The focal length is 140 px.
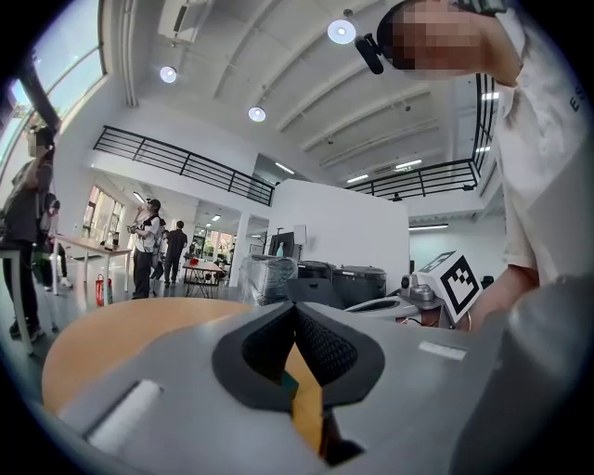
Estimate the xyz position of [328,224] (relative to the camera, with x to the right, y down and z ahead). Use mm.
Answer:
(614, -223, 2750)

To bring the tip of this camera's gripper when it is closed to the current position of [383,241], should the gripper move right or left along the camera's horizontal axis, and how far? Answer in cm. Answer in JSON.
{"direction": "right", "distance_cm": 128.7}

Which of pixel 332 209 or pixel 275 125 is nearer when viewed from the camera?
pixel 332 209

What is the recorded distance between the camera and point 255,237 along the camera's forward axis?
679.3 centimetres

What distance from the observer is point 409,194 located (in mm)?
3080

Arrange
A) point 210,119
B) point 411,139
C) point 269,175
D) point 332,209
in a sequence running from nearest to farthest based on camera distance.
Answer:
point 332,209 → point 210,119 → point 411,139 → point 269,175

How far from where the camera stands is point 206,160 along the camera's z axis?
3.36 meters

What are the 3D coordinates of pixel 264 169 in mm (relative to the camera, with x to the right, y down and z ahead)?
(-1461, -3029, 5900)

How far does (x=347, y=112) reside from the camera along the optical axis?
12.310 ft

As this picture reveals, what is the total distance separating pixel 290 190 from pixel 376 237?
2.85 m

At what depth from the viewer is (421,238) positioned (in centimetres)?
323.3

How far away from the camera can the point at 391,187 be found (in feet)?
11.42

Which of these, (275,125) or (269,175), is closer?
(275,125)

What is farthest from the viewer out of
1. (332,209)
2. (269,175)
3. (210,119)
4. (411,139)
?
(269,175)

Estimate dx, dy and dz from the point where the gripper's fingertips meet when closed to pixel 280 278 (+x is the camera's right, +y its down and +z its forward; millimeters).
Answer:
(-176, 381, 1270)

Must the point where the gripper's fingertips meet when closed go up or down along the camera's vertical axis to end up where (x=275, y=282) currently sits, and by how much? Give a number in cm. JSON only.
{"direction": "down", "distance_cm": 40.6}

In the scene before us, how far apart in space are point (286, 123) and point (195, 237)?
7229 millimetres

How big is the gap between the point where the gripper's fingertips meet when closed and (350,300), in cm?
141.0

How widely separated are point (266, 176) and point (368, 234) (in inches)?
226.12

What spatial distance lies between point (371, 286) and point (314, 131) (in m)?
5.89

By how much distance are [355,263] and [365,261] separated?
0.16 meters

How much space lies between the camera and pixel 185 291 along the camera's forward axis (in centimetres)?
242.3

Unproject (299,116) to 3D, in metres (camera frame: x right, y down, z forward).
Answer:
(0.073, -4.382, 4.199)

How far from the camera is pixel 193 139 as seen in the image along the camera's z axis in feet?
10.00

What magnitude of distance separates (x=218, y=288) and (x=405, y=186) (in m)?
5.85

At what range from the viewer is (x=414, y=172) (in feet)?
9.30

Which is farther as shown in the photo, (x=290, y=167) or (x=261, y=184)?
(x=290, y=167)
